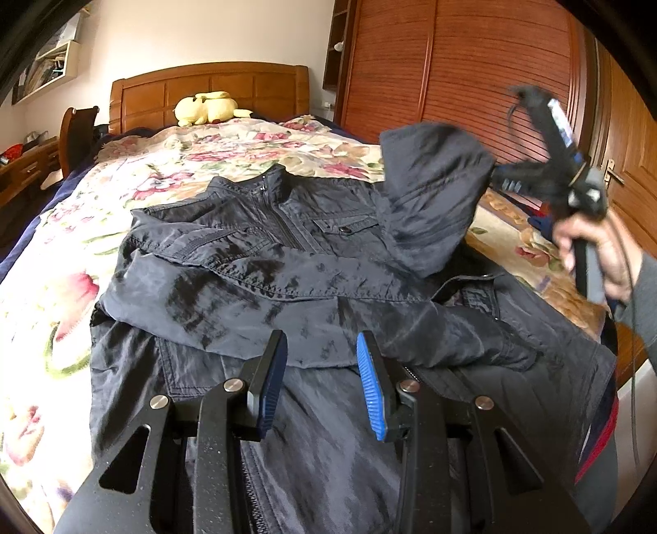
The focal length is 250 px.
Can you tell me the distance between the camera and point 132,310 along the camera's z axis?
0.607 ft

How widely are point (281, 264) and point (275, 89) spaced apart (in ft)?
5.609

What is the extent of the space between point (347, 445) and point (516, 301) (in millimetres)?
287

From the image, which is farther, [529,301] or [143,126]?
[143,126]

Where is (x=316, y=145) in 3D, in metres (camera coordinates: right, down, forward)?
(-0.025, -0.509, 0.903)

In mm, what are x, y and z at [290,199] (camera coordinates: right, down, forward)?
(-57, -136, 439)

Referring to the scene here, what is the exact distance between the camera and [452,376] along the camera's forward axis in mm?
171

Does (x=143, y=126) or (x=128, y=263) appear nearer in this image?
(x=128, y=263)

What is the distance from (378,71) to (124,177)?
1313 mm

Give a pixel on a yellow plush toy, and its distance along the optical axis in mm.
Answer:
(205,109), 1091 mm

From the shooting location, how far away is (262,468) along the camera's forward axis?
11.6cm

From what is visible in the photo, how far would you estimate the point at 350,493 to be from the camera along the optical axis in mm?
101

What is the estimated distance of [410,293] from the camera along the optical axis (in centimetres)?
27.0

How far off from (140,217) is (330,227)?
30.2 cm

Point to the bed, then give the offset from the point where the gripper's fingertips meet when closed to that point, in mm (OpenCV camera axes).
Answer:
[197, 164], offset (-388, -379, 535)

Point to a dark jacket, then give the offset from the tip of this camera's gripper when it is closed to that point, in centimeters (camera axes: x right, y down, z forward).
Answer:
(288, 279), offset (-3.8, -3.0, 14.8)

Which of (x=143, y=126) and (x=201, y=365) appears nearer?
(x=201, y=365)

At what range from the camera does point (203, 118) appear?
1.111m

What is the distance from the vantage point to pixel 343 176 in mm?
645

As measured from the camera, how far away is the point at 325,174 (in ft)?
2.044
